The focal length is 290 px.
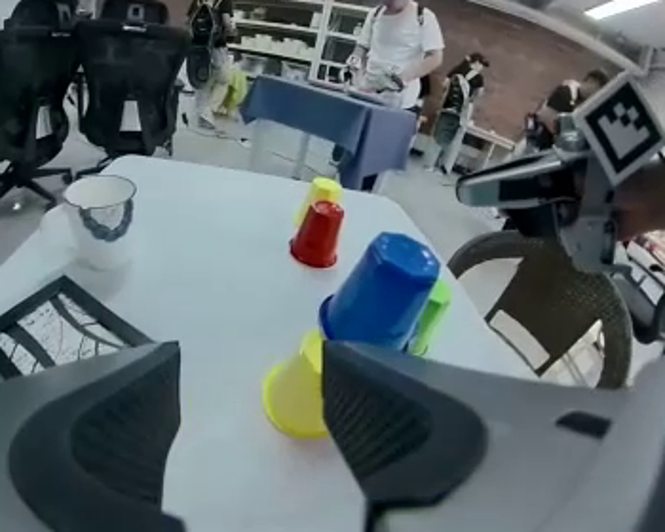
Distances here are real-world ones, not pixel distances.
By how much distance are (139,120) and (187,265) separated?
1232mm

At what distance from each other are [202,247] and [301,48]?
4398 millimetres

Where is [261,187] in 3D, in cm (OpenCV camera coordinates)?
(-13.6, -15.3, 53.2)

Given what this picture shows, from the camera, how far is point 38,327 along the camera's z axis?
174 millimetres

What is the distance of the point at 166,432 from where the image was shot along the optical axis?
83mm

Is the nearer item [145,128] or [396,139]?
[145,128]

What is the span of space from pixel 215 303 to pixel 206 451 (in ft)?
0.493

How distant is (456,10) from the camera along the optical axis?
3.162 meters

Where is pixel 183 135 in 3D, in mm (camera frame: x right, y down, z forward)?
(-1463, -1292, 2393)

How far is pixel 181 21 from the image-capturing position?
3.539 meters

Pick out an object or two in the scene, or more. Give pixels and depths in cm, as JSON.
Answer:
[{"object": "blue cup", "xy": [384, 289], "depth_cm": 17.8}, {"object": "yellow cup", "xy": [295, 396], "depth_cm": 21.3}]

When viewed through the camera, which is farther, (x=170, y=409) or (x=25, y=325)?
(x=25, y=325)

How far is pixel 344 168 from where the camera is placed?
135.9 centimetres

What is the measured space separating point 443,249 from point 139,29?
2355mm

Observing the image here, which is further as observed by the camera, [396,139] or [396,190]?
[396,190]

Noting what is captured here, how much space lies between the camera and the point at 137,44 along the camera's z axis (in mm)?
766

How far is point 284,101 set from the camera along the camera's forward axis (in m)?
1.393

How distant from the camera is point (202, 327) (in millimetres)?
267
